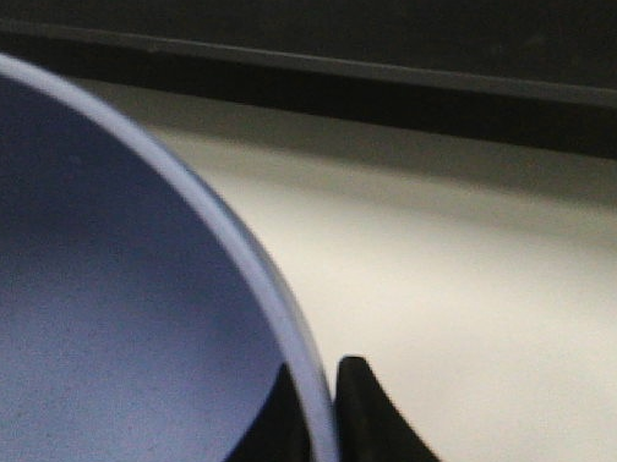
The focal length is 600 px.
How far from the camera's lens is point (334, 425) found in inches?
3.68

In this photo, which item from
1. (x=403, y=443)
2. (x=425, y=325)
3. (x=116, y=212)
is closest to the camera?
(x=403, y=443)

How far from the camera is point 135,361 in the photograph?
15.4 cm

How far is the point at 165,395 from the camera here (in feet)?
0.499

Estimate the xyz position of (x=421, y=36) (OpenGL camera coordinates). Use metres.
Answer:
(0.051, 0.088, -0.270)

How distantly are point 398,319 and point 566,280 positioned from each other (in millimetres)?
94

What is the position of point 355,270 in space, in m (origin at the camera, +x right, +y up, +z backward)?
(0.028, -0.024, -0.354)

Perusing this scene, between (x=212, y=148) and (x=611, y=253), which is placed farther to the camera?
(x=212, y=148)

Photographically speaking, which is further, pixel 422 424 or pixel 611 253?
pixel 422 424

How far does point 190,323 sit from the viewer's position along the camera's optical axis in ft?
0.490

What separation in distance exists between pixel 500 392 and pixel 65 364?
0.837 feet

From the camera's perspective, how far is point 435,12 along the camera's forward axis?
0.269 metres

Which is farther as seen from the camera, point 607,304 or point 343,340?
point 343,340

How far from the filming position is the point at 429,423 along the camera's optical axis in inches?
13.90

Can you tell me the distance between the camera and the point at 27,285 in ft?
0.506

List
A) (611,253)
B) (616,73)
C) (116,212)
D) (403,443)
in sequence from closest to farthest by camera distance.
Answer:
(403,443) < (116,212) < (616,73) < (611,253)

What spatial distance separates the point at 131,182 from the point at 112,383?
0.177ft

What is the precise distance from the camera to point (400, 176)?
33.8 cm

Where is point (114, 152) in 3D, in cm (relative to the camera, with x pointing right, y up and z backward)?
(-4.2, 1.7, -13.2)

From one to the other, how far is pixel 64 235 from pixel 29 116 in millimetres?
33

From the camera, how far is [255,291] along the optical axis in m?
0.141

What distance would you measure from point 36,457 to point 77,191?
7.2 cm

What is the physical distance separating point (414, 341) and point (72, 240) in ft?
0.789
